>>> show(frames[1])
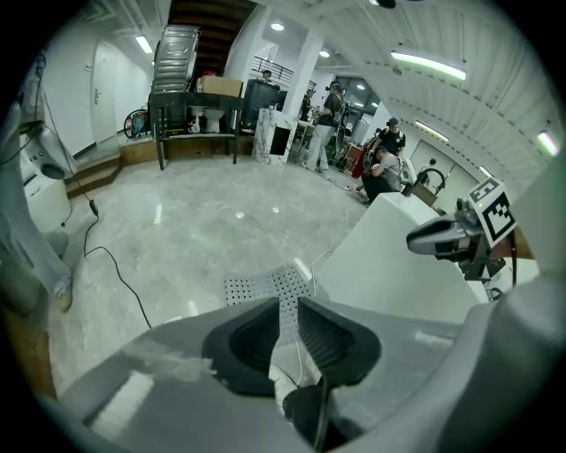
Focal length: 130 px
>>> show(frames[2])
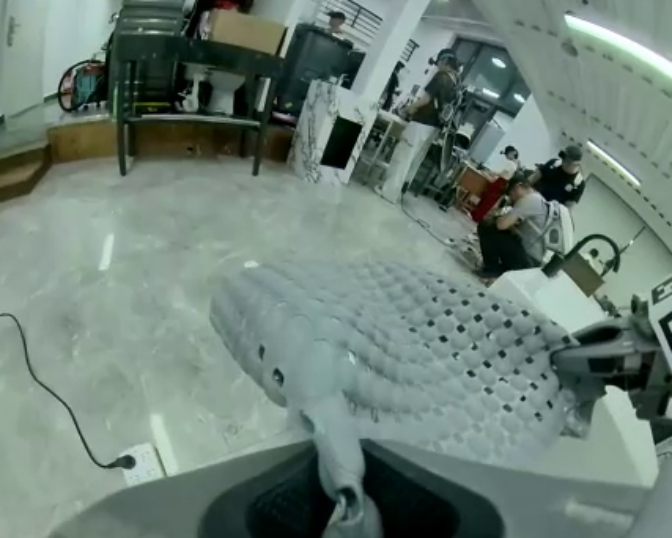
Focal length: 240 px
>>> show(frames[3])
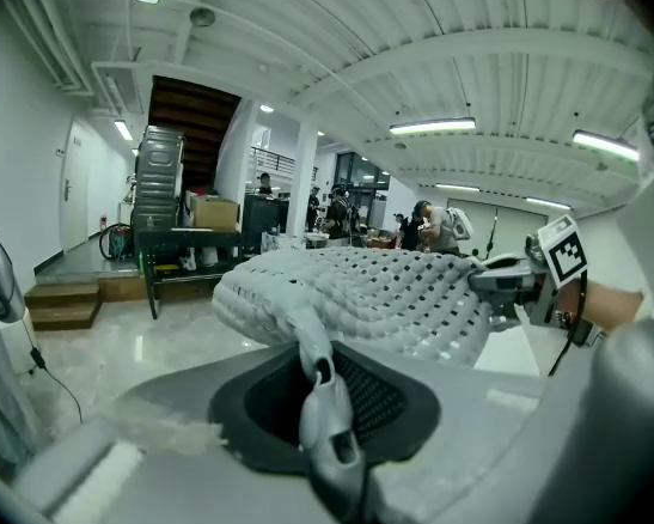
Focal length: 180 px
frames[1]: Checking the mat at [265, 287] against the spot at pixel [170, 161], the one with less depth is the mat at [265, 287].
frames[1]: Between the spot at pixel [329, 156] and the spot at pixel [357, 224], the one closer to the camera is the spot at pixel [357, 224].
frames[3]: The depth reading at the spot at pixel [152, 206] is 1.484 meters.
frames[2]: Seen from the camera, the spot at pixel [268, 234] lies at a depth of 1.236 meters.
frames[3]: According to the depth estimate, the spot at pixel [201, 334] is 1.333 meters from the camera.
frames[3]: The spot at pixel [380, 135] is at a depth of 2.891 meters.
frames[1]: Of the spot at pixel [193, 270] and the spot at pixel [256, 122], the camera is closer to the spot at pixel [193, 270].
